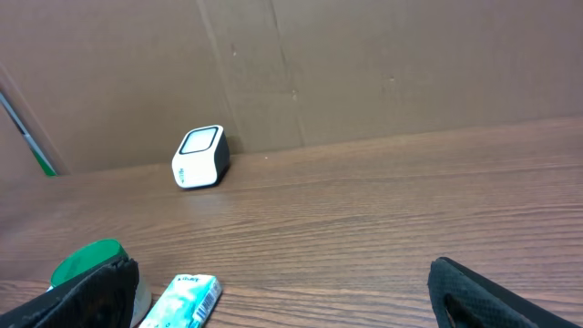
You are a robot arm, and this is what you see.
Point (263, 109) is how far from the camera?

roughly 650 mm

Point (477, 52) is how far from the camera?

roughly 510 mm

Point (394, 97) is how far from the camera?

roughly 576 mm

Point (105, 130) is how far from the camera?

roughly 794 mm

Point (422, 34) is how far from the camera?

roughly 516 mm

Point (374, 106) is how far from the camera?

roughly 593 mm

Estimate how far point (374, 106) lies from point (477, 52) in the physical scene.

roughly 194 mm

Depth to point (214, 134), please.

roughly 614 mm

